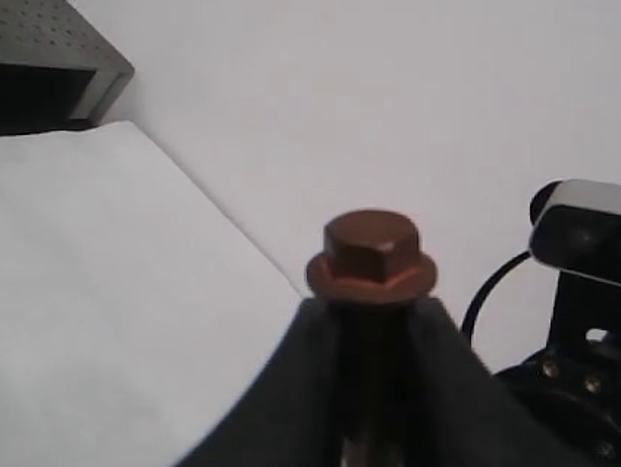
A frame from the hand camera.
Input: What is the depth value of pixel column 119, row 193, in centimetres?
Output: 73.9
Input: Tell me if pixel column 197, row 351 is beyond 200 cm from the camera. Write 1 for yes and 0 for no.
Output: 0
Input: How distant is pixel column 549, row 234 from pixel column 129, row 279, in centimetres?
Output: 48.4
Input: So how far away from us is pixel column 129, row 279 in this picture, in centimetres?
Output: 64.8
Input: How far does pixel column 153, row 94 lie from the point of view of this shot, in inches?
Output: 33.5
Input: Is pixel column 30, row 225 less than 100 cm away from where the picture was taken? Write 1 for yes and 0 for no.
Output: 1
